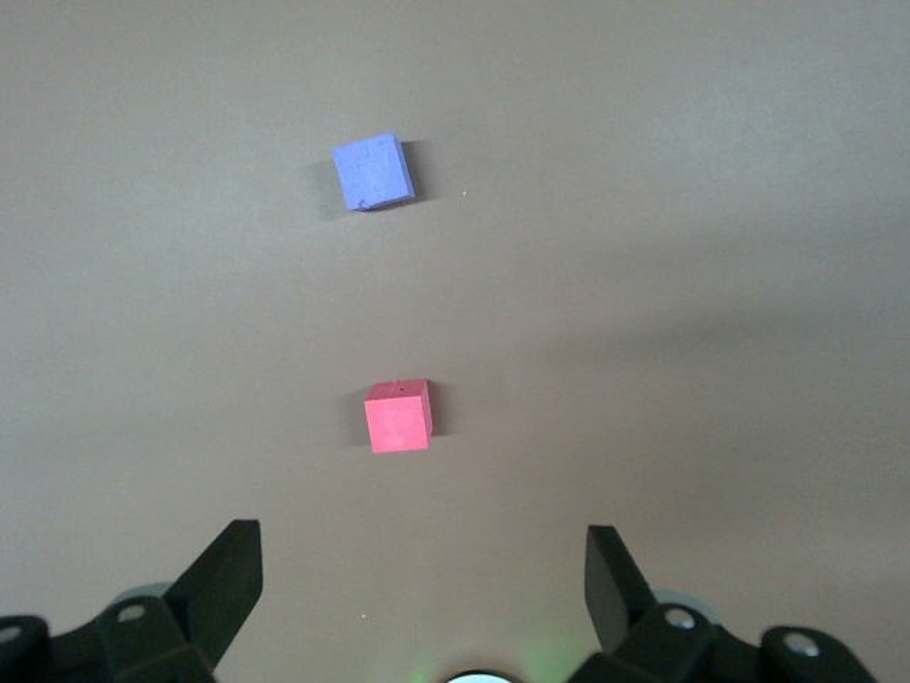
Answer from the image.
the pinkish-red cube at (400, 420) - width ... 6.5 centimetres
the purple-blue cube at (371, 164) width (real) ... 6.5 centimetres
the purple-blue cube at (371, 164) camera depth ... 51.7 centimetres
measured distance the purple-blue cube at (371, 164) to the pinkish-red cube at (400, 420) ... 25.5 centimetres
